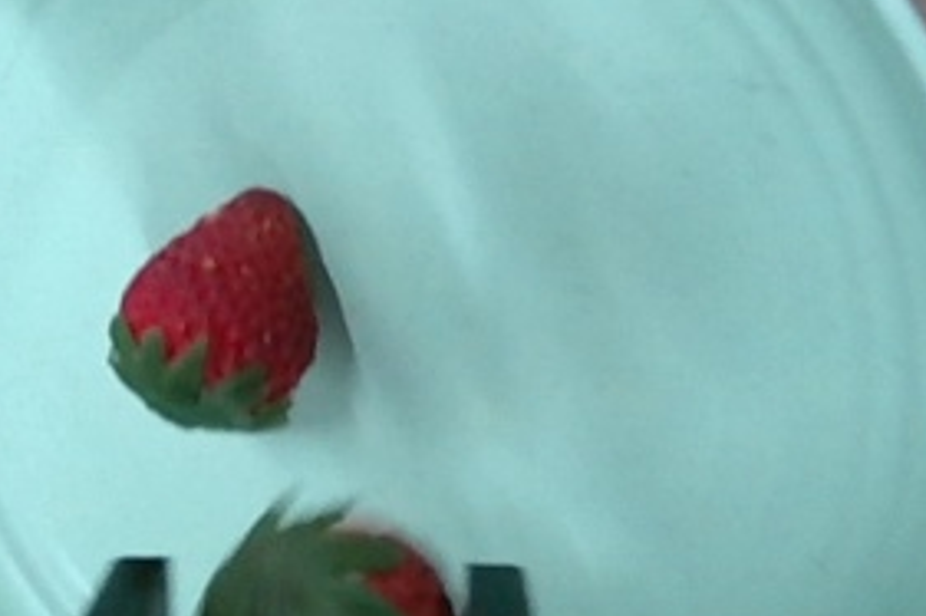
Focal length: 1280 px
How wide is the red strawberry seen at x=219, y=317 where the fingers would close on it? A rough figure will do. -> about 3 centimeters
